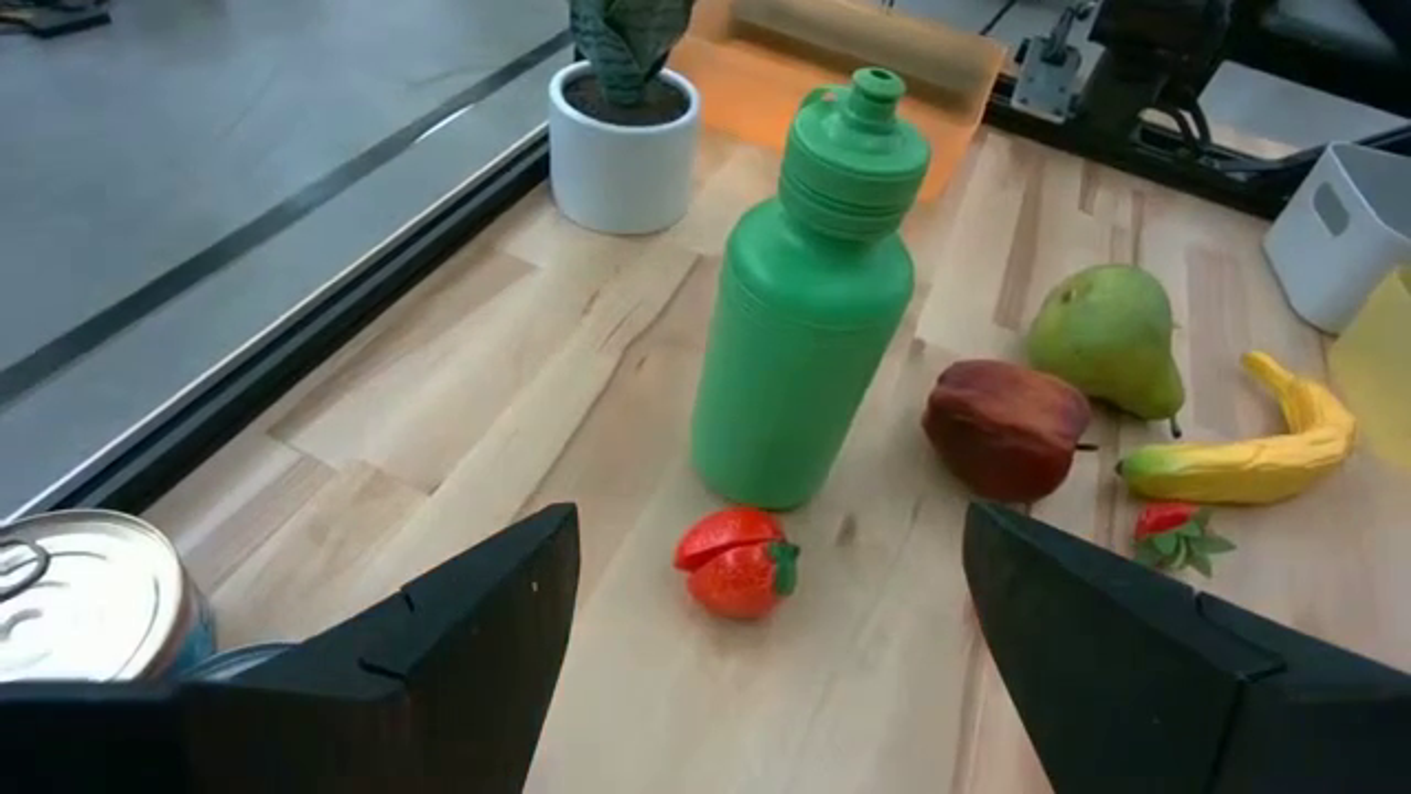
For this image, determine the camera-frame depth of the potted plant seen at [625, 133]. Approximately 41.4 cm.
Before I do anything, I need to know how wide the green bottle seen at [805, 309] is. It's about 7.0 cm across.
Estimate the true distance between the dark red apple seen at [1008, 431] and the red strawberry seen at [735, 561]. 14.8 cm or so.
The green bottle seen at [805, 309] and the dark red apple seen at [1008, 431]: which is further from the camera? The dark red apple is deeper.
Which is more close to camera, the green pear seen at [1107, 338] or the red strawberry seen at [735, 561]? I'd say the red strawberry.
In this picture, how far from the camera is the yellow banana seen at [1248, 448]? Close to 37.5 cm.
